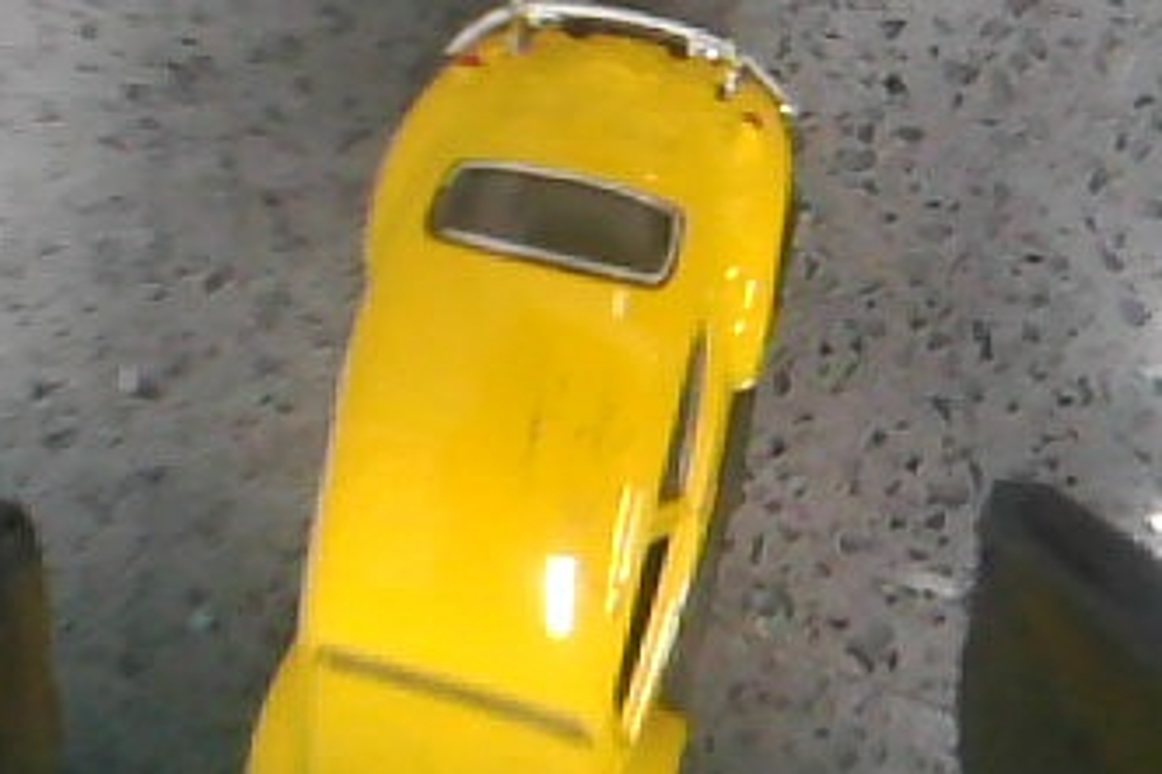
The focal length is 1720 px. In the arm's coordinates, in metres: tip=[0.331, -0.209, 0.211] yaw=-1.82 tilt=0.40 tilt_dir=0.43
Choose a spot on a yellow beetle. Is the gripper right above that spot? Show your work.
Yellow beetle: pixel (470, 733)
Where the gripper would land: (601, 548)
Error right in the picture ≈ -0.013 m
Error up in the picture ≈ -0.021 m
Picture right, in the arm's axes = (cos(yaw), sin(yaw)) = (cos(-1.82), sin(-1.82)) = (-0.247, -0.969)
Picture up, in the arm's axes = (-sin(yaw), cos(yaw)) = (0.969, -0.247)
Move = error right * picture right + error up * picture up = -0.013 * (-0.247, -0.969) + (-0.021) * (0.969, -0.247) = (-0.017, 0.018) m
Goal = tip + move = (0.331, -0.209) + (-0.017, 0.018) = (0.314, -0.191) m
Length of the move = sqrt((-0.017)^2 + 0.018^2) = 0.025 m
Lined up (within 0.02 m)? 0.025 >= 0.02, so no
